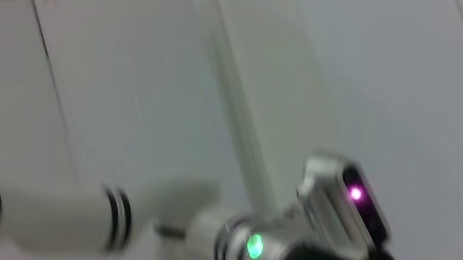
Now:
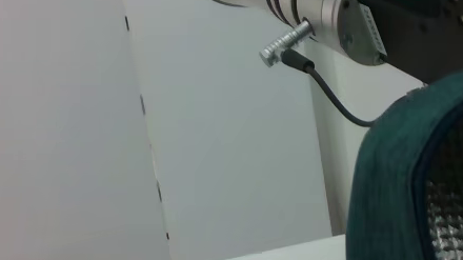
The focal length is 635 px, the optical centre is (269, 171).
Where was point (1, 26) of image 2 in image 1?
out of view
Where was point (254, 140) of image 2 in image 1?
out of view
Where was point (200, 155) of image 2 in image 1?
out of view
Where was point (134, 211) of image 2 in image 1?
out of view
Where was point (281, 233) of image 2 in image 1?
out of view
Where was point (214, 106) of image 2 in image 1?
out of view
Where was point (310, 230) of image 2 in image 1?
out of view
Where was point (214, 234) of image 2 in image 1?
out of view
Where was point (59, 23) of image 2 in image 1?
out of view
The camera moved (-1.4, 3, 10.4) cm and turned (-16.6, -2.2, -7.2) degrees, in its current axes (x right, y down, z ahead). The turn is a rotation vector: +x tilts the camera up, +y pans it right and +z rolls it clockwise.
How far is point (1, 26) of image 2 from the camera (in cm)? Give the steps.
Match in image 1: out of view, so can't triangulate
Depth by eye ≈ 117.9 cm
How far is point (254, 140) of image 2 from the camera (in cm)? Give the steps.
Match in image 1: out of view, so can't triangulate
Depth by eye ≈ 126.9 cm
